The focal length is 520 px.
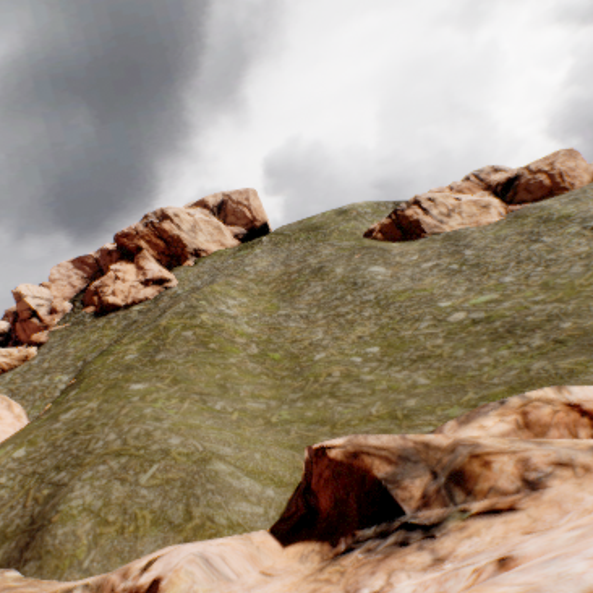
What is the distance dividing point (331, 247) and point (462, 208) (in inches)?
656

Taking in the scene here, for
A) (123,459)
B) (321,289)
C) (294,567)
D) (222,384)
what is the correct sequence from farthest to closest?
(321,289) > (222,384) > (123,459) > (294,567)

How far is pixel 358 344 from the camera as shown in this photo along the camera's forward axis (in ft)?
114

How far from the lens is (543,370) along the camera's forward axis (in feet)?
74.0

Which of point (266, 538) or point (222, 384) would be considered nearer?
point (266, 538)

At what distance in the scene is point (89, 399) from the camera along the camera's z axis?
28679 millimetres

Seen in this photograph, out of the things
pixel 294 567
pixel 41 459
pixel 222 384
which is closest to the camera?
pixel 294 567

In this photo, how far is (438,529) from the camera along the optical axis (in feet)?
34.6

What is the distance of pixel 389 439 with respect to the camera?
47.1 ft

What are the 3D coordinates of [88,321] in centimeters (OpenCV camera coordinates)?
(-2926, 365, 7042)

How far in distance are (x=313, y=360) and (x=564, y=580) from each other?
3026cm

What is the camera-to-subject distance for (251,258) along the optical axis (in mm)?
73560

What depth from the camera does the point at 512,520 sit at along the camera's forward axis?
9.60 m

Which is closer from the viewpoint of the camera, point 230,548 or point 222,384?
point 230,548

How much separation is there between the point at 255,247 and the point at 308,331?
41526 millimetres

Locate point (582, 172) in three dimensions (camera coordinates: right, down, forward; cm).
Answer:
(3050, -1311, 5901)

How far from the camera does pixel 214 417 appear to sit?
958 inches

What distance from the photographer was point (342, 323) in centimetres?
3966

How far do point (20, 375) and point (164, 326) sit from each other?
2860 cm

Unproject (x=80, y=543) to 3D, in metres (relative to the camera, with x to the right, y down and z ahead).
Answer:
(-6.91, 7.89, 15.64)

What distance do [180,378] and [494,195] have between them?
48610mm

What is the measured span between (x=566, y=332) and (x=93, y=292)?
66141 mm
